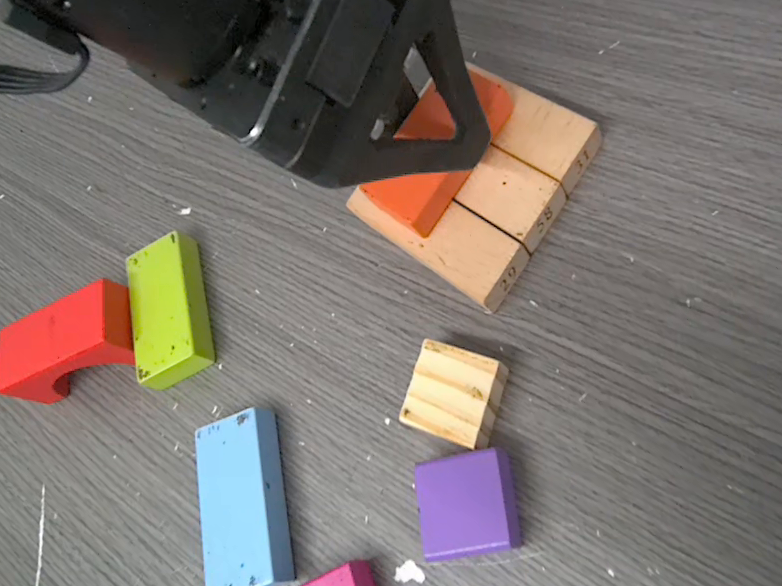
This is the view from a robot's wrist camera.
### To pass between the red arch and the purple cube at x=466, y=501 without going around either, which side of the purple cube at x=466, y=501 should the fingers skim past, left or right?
left

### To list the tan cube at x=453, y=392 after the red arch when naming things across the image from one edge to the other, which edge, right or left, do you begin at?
left

